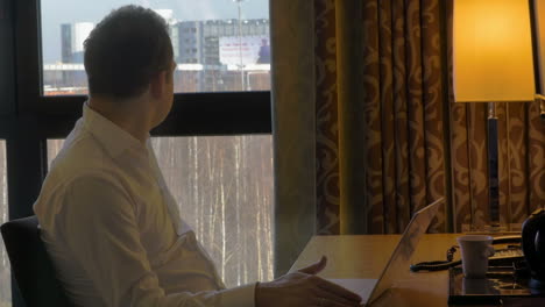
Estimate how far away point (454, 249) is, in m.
1.938
